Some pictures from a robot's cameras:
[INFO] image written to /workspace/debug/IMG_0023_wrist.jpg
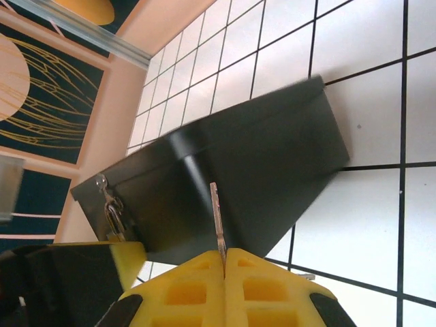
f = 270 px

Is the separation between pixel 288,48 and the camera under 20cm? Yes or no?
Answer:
No.
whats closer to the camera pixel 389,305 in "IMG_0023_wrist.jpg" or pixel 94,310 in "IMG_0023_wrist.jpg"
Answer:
Pixel 94,310 in "IMG_0023_wrist.jpg".
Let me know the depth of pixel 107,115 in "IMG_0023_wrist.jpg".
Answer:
Roughly 82.5cm.
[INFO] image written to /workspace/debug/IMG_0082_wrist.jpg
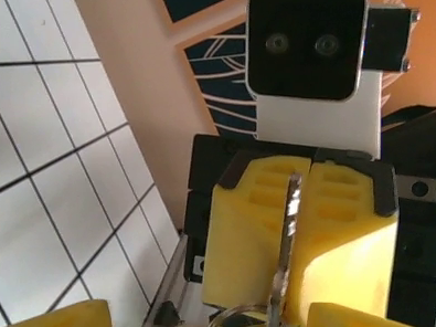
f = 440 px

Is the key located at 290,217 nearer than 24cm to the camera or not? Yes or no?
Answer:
Yes.
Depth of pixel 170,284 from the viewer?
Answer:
Roughly 57.4cm.
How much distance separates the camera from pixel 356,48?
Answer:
Roughly 15.6cm.
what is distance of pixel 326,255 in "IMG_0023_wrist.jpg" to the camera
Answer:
Roughly 24.9cm.
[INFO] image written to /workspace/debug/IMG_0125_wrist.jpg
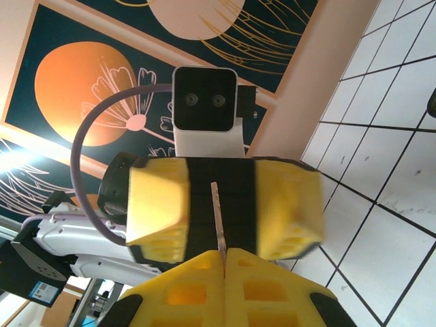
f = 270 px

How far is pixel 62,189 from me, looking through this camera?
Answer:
Roughly 73.8cm.
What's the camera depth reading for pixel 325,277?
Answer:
Roughly 37.0cm.
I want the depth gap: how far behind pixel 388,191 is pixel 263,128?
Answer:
Roughly 37.3cm.
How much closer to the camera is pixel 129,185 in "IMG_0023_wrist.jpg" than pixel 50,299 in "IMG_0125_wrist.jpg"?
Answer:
61.1cm.
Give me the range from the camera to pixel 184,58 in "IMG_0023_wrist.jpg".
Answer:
Roughly 63.7cm.
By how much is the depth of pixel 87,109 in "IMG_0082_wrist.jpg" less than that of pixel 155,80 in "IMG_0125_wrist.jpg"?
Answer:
14.3cm.
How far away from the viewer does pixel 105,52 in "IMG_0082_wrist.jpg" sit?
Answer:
Roughly 68.0cm.
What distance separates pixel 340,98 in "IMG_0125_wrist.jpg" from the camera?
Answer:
Roughly 56.5cm.
